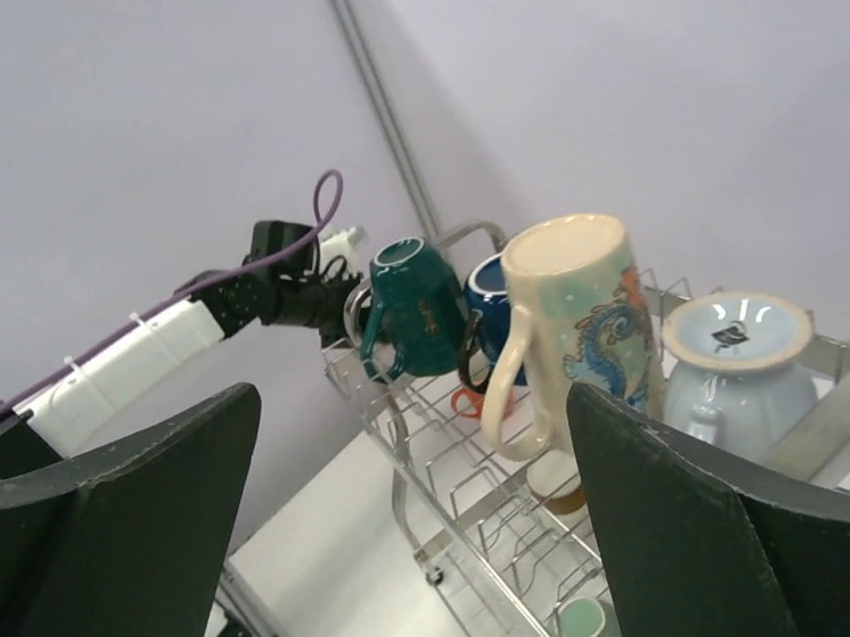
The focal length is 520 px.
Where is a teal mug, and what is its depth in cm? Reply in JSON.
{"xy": [420, 311], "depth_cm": 44.3}
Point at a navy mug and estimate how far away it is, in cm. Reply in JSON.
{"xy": [488, 324], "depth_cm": 39.7}
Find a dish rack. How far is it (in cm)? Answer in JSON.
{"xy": [526, 569], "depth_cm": 61.8}
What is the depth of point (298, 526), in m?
0.853
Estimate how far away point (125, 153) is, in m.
0.728
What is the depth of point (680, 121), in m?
0.653
